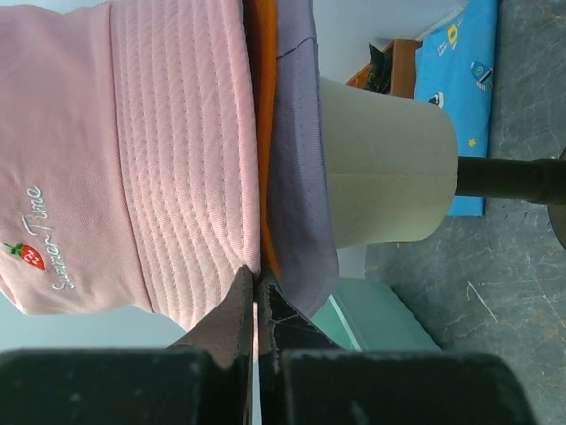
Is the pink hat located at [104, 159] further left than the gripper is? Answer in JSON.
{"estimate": true}
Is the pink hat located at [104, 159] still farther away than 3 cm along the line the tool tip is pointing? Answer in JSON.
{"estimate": true}
